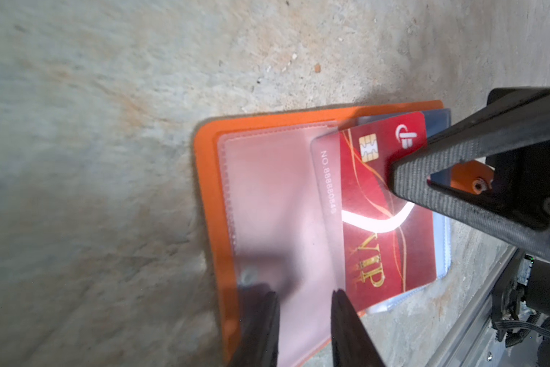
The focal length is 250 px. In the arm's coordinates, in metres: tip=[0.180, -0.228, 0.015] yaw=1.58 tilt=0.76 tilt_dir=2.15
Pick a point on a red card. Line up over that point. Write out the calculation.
Red card: at (380, 255)
Going straight down, the gripper lands at: (291, 297)
Offset right in the image: about 0.045 m
Offset up in the image: about 0.007 m
Image right, in the arm's axes = (cos(yaw), sin(yaw)) = (cos(1.58), sin(1.58)) = (-0.009, 1.000)
Image up, in the arm's axes = (-sin(yaw), cos(yaw)) = (-1.000, -0.009)
Move = offset right * image right + offset up * image up = 0.045 * (-0.009, 1.000) + 0.007 * (-1.000, -0.009) = (-0.007, 0.045) m
Goal = tip + move = (0.180, -0.228) + (-0.007, 0.045) = (0.173, -0.183) m
Distance to move = sqrt((-0.007)^2 + 0.045^2) = 0.046 m
Lined up already (within 0.02 m)? 0.046 >= 0.02, so no
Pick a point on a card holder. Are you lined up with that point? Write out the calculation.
Card holder: at (208, 201)
Going straight down, the gripper lands at: (291, 297)
Offset right in the image: about -0.030 m
Offset up in the image: about 0.040 m
Image right, in the arm's axes = (cos(yaw), sin(yaw)) = (cos(1.58), sin(1.58)) = (-0.009, 1.000)
Image up, in the arm's axes = (-sin(yaw), cos(yaw)) = (-1.000, -0.009)
Move = offset right * image right + offset up * image up = -0.030 * (-0.009, 1.000) + 0.040 * (-1.000, -0.009) = (-0.040, -0.030) m
Goal = tip + move = (0.180, -0.228) + (-0.040, -0.030) = (0.140, -0.258) m
Distance to move = sqrt((-0.040)^2 + (-0.030)^2) = 0.050 m
Lined up (within 0.02 m)? 0.050 >= 0.02, so no
